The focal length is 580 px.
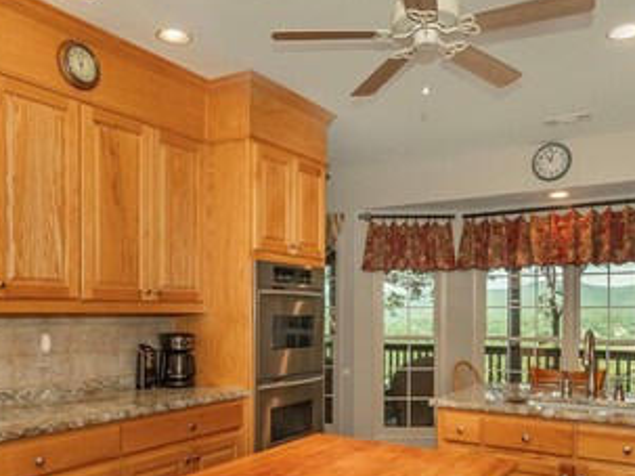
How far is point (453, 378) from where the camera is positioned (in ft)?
15.8

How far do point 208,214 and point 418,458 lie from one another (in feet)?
6.80

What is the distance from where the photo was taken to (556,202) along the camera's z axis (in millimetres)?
4543

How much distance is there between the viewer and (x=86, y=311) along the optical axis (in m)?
2.80

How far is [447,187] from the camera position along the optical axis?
465cm

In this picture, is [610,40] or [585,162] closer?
[610,40]

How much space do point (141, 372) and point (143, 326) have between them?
1.00ft

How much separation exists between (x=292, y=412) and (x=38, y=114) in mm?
2123

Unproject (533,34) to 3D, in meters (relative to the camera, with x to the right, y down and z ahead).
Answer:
(0.95, -0.88, 2.72)

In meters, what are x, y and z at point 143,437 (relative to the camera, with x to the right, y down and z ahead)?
(-0.82, 0.94, 2.63)

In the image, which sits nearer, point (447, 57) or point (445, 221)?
point (447, 57)

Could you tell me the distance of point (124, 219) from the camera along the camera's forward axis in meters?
3.03

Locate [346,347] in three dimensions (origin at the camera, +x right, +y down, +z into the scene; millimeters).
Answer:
(263, 991, 5109)

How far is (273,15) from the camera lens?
266 centimetres

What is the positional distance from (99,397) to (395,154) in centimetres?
289

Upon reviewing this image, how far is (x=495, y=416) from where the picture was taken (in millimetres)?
2818

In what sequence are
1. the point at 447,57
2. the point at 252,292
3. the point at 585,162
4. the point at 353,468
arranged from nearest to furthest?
the point at 353,468 → the point at 447,57 → the point at 252,292 → the point at 585,162

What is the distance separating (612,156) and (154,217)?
3011 mm

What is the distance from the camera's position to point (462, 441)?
288cm

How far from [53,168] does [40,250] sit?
1.25 feet

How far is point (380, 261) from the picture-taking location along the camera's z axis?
5.00m

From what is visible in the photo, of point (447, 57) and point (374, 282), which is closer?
point (447, 57)

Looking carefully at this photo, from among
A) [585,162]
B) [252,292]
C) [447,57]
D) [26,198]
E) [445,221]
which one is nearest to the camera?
[447,57]
